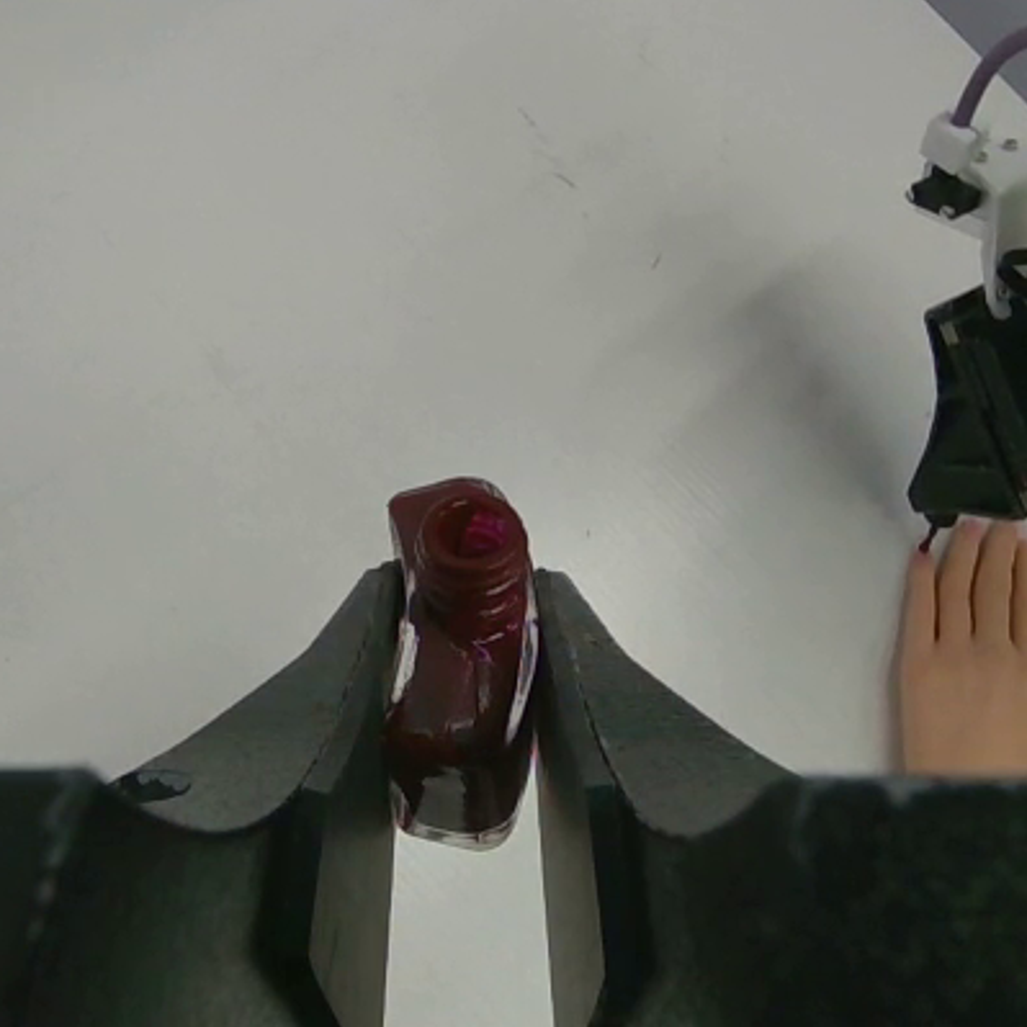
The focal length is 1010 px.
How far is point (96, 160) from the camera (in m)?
0.510
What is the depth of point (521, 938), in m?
0.449
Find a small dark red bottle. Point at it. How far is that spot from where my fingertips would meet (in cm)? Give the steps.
Where the fingertips would meet: at (470, 587), depth ≈ 14.9 cm
Small dark red bottle: at (467, 647), depth ≈ 11.7 cm
Ahead = object depth - fingertip depth = 11.7 - 14.9 = -3.2 cm
Right of the fingertips ≈ 0.0 cm
Down from the fingertips ≈ 0.3 cm
Straight-line distance = √(ahead² + right² + down²) = √((-3.2)² + 0.0² + 0.3²) = 3.2 cm
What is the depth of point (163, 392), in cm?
48.4
